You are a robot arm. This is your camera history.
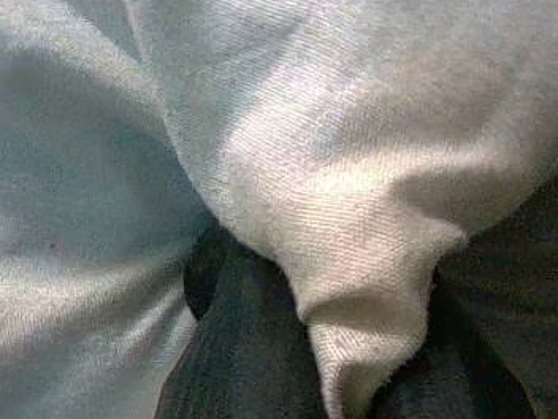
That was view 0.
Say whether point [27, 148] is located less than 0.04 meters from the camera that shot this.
no
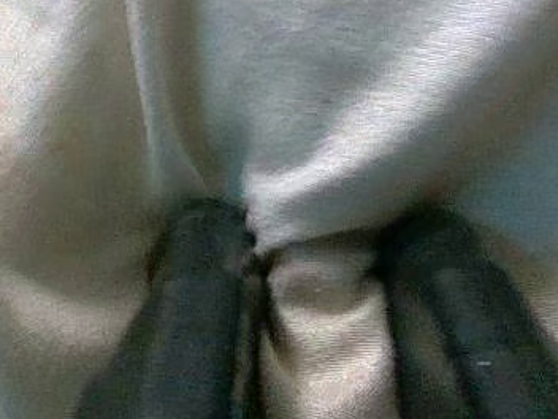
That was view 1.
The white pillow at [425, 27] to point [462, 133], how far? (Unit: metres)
0.013 meters
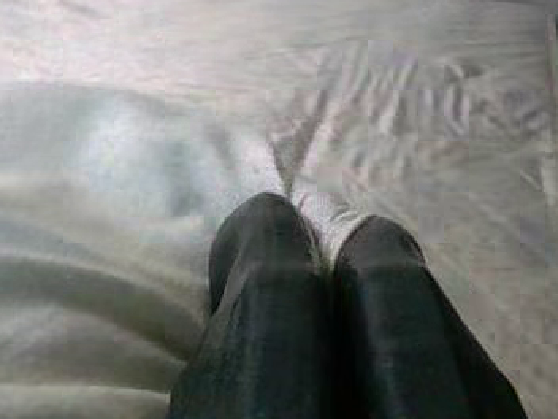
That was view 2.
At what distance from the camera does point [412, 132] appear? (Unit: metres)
0.841 meters
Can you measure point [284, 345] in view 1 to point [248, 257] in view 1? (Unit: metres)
0.012 meters
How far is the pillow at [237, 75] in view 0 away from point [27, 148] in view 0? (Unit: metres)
0.036 meters
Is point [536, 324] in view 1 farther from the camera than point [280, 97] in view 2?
no
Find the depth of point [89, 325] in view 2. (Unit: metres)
0.079 meters
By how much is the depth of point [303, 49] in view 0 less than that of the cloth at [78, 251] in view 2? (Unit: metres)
0.029 meters
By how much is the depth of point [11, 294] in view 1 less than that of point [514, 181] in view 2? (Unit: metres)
0.686 meters
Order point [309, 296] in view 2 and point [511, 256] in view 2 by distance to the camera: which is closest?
point [309, 296] in view 2
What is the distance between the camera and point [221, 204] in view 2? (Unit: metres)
0.114 meters
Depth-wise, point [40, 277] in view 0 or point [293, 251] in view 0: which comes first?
point [293, 251] in view 0
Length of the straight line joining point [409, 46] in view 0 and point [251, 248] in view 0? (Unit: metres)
0.027 meters
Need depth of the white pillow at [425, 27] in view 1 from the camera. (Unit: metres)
0.072 meters
